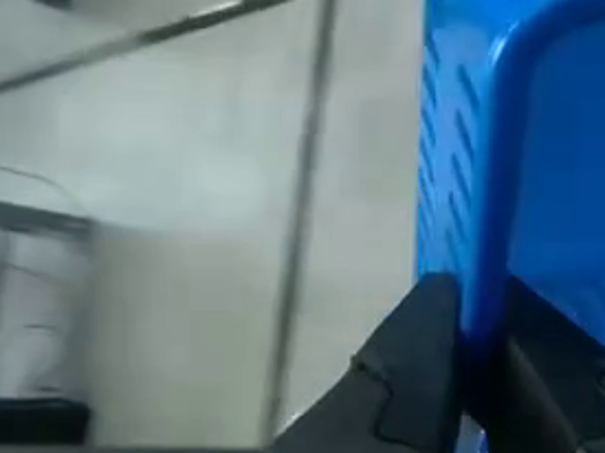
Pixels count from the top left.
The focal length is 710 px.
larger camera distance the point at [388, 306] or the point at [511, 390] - the point at [388, 306]
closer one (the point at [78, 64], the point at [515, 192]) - the point at [515, 192]
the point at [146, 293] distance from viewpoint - 2.67 m
